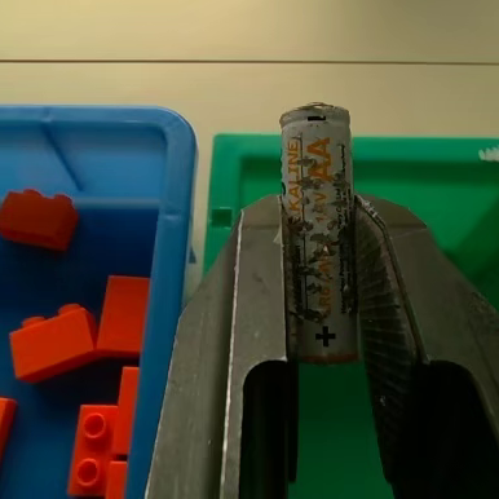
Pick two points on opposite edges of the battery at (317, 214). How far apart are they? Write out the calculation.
Real size ≈ 4.5 cm
Opposite edges: (314, 103), (323, 362)
Apparent size = sqrt((323 - 314)^2 + (362 - 103)^2) = 259 px
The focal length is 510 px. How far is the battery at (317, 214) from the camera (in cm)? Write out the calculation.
Distance from the camera = focal length * real size / apparent size = 510 * 4.5 / 259 = 8.9 cm
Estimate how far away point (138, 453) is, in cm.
14.3
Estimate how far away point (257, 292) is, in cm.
6.6
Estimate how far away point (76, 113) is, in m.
0.196
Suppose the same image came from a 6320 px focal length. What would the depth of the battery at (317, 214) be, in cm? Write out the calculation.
Distance from the camera = focal length * real size / apparent size = 6320 * 4.5 / 259 = 109.8 cm
